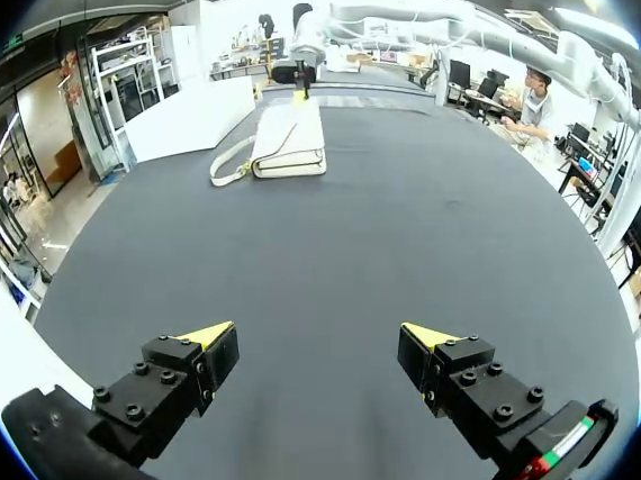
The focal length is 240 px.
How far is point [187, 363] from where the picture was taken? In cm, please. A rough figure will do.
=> 6 cm
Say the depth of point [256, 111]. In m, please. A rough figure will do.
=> 0.80 m
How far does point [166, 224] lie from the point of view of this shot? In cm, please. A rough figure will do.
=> 36 cm
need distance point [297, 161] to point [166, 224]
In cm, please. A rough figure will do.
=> 26 cm
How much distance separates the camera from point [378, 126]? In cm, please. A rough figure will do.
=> 65 cm
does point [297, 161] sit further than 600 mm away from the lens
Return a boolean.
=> false
